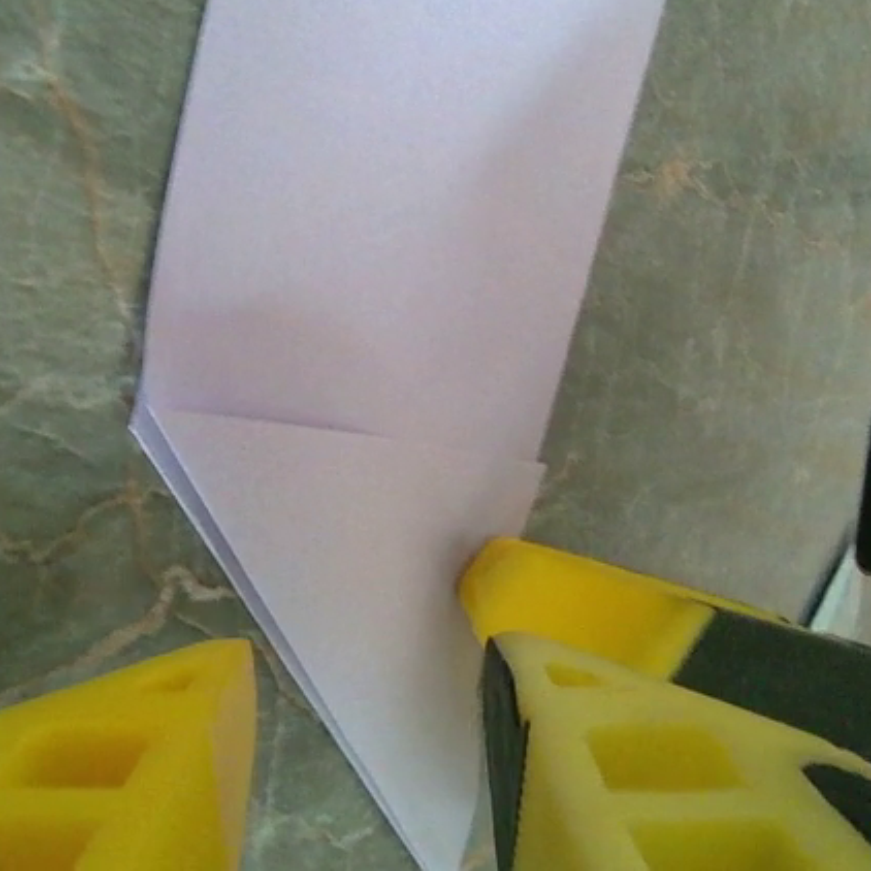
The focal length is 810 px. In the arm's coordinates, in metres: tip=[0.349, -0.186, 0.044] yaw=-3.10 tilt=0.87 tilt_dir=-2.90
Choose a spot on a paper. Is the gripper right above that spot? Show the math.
Paper: pixel (422, 56)
Going straight down, the gripper lands at: (203, 584)
Gap right in the image ≈ 0.048 m
Gap up in the image ≈ 0.071 m
Image right, in the arm's axes = (cos(yaw), sin(yaw)) = (cos(-3.10), sin(-3.10)) = (-0.999, -0.042)
Image up, in the arm's axes = (-sin(yaw), cos(yaw)) = (0.042, -0.999)
Move = gap right × image right + gap up × image up = 0.048 × (-0.999, -0.042) + 0.071 × (0.042, -0.999) = (-0.045, -0.073) m
New position = tip + move = (0.349, -0.186) + (-0.045, -0.073) = (0.304, -0.259) m
Length of the move = √((-0.045)² + (-0.073)²) = 0.086 m
Lined up (within 0.02 m)? 0.086 ≥ 0.02, so no
